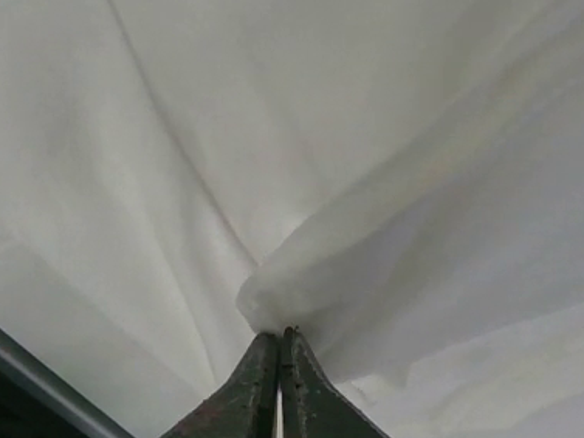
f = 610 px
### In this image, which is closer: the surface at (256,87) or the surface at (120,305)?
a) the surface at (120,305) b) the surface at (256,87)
b)

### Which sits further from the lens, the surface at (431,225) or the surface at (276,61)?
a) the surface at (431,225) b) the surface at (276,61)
a)

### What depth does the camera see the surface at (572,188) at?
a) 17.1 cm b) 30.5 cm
a)

